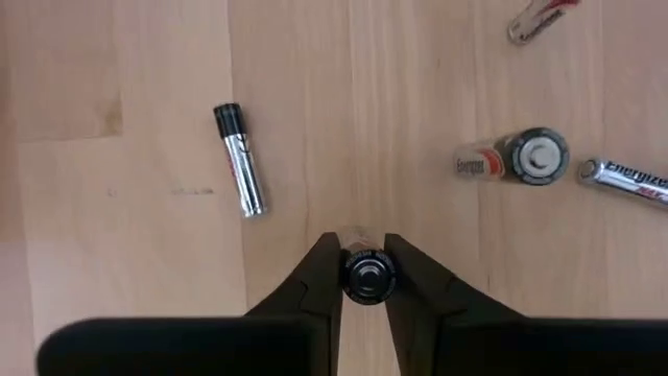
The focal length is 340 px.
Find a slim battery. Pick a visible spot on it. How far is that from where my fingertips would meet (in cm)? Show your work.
Where the fingertips would meet: at (368, 251), depth ≈ 11.0 cm
Slim battery: at (228, 114), depth ≈ 12.5 cm
Ahead = object depth − fingertip depth = 12.5 − 11.0 = 1.5 cm
Right of the fingertips ≈ -5.0 cm
Down from the fingertips ≈ -4.8 cm
Total distance = √(ahead² + right² + down²) = √(1.5² + (-5.0)² + (-4.8)²) = 7.1 cm
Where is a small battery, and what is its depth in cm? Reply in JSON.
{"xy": [525, 29], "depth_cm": 12.0}
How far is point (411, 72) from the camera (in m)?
0.128
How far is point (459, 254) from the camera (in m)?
0.130
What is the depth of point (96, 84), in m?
0.134
